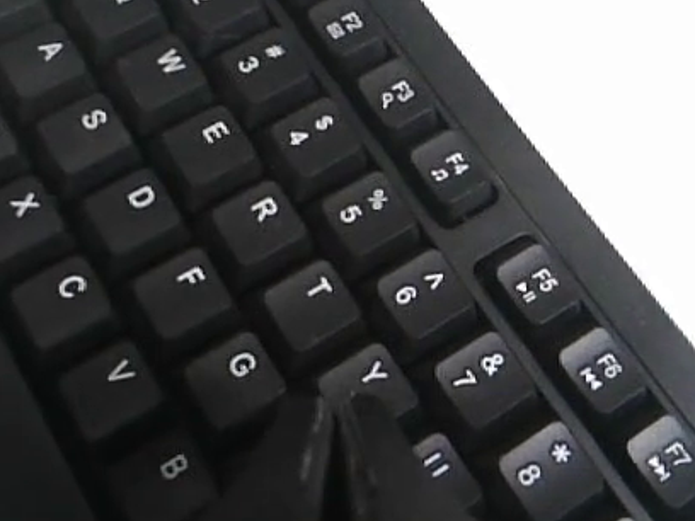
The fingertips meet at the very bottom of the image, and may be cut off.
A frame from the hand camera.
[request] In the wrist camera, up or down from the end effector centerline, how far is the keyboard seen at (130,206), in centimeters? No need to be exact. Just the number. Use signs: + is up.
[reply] +3
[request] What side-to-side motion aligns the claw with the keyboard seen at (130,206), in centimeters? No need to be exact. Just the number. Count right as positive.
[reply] -4
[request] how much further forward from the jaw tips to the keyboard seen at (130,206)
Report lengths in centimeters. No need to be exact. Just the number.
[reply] 5
